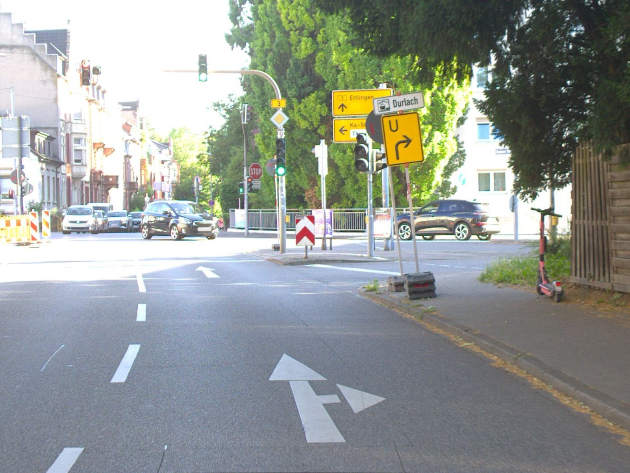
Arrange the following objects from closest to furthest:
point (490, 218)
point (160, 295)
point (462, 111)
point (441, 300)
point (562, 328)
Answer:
1. point (562, 328)
2. point (441, 300)
3. point (160, 295)
4. point (490, 218)
5. point (462, 111)

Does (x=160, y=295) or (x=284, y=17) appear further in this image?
(x=284, y=17)

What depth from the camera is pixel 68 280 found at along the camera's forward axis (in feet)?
75.4

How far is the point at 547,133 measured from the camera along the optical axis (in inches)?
739

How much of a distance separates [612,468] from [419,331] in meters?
6.97

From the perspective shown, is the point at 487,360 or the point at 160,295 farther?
the point at 160,295

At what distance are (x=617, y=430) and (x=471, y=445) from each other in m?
1.11

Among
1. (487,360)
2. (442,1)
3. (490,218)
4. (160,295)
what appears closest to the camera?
(487,360)

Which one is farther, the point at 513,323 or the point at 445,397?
the point at 513,323

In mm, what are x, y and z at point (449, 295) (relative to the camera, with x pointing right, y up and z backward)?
(1768, -768, -17801)

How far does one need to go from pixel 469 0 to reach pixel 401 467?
8.72 m

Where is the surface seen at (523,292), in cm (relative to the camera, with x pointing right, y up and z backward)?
(272, -72, -1765)

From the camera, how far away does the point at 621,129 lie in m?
15.6

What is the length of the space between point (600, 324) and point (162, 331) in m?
4.56

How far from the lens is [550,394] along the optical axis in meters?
9.99

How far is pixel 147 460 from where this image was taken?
24.8ft

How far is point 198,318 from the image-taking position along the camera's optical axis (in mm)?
15956

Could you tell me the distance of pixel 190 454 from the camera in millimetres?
7690

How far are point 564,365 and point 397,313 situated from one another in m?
5.52

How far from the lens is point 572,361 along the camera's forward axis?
1124 centimetres

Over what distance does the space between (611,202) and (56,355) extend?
26.7 ft

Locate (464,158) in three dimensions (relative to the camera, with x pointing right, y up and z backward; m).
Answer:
(7.59, 3.92, -68.79)

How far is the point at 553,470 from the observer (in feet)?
24.0
